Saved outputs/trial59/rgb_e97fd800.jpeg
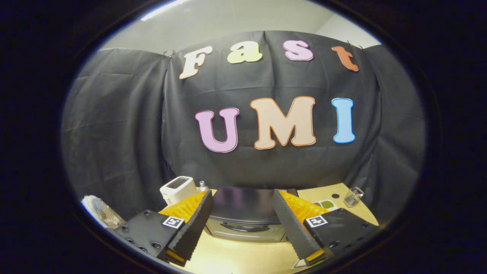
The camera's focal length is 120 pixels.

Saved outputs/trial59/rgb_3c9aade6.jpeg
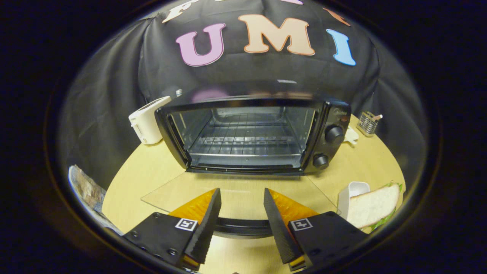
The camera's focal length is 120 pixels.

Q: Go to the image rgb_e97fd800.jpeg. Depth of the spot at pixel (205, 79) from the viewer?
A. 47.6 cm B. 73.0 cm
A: B.
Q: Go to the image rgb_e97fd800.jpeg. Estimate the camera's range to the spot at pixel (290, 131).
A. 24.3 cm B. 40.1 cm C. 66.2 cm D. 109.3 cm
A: C.
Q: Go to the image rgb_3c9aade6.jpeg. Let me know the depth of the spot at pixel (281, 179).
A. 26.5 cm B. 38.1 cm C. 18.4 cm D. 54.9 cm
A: A.
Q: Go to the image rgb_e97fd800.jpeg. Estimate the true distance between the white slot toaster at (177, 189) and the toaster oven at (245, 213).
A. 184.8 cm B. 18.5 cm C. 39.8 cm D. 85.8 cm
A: C.
